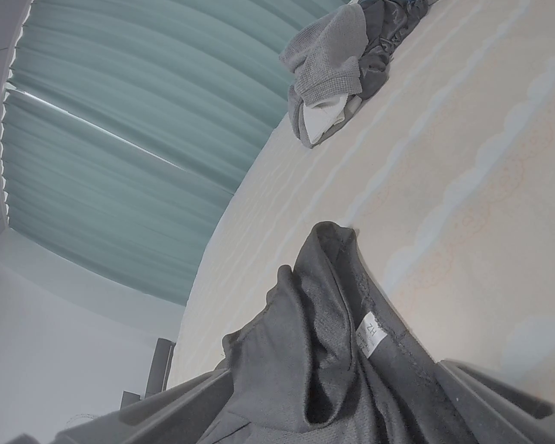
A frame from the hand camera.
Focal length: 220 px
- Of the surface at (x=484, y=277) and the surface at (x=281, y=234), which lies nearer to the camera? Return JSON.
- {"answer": "surface at (x=484, y=277)"}
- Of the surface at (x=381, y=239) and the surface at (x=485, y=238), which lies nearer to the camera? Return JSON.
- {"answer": "surface at (x=485, y=238)"}
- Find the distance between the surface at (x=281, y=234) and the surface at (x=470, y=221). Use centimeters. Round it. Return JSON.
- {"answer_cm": 24}
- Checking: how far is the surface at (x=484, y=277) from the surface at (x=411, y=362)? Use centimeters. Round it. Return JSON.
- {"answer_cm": 5}
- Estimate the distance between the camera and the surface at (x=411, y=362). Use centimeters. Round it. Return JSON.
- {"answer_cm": 8}
